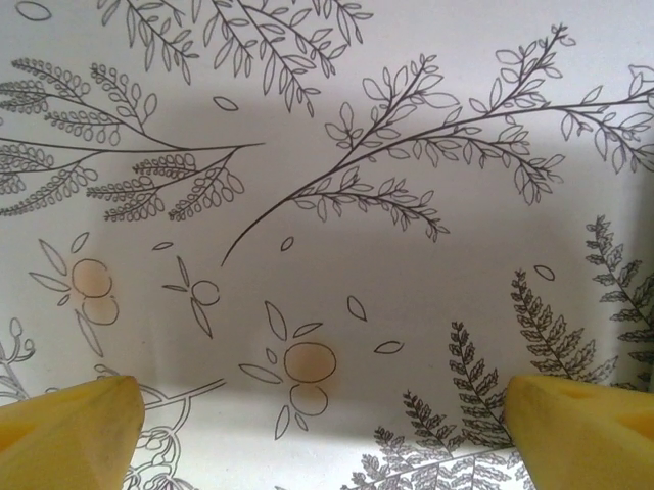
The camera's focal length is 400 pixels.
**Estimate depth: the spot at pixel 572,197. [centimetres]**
8.5 centimetres

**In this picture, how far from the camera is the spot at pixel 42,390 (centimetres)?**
10.6 centimetres

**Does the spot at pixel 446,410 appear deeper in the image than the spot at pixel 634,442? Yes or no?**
yes

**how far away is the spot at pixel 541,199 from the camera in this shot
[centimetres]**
8.6 centimetres

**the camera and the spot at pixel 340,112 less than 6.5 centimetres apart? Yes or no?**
no

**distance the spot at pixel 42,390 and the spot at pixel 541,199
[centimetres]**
13.4 centimetres

